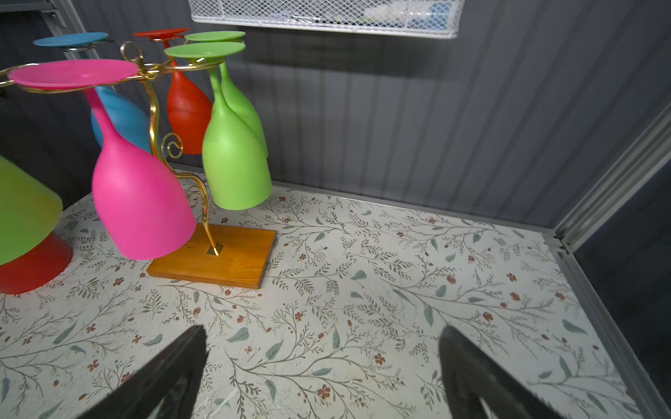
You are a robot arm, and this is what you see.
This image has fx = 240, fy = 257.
What distance separates the spot at x=125, y=267 from the camera, in millimeters? No need to be exact.
Answer: The z-distance from the camera to the spot at x=125, y=267 is 460 mm.
Depth reading at the spot at x=128, y=127, in millimeters? No need to be exact.
Answer: The distance from the camera to the spot at x=128, y=127 comes out to 351 mm.
Distance of the spot at x=481, y=391 from the lens, in millimeters? No need to be exact.
Answer: By my estimate, the spot at x=481, y=391 is 73 mm from the camera.
distance the spot at x=431, y=214 and the spot at x=128, y=127
Measure in millimeters. No need to be exact.
Answer: Between the spot at x=431, y=214 and the spot at x=128, y=127, the distance is 611 mm.
How far away from the viewer does the spot at x=347, y=320 sit, in millimeters? No need to be exact.
Answer: The distance from the camera to the spot at x=347, y=320 is 391 mm.
Could you estimate how far the spot at x=431, y=214 is from the camera, in millimeters? No need to be exact.
Answer: By my estimate, the spot at x=431, y=214 is 571 mm from the camera.
How far off is the spot at x=105, y=221 from whoever took this picture, in millimeters? No need to be exact.
Answer: In camera coordinates, the spot at x=105, y=221 has a depth of 232 mm.
Looking at this photo, what's the depth of the spot at x=555, y=239, in millimeters? No need to be exact.
Answer: From the lens, the spot at x=555, y=239 is about 542 mm away.
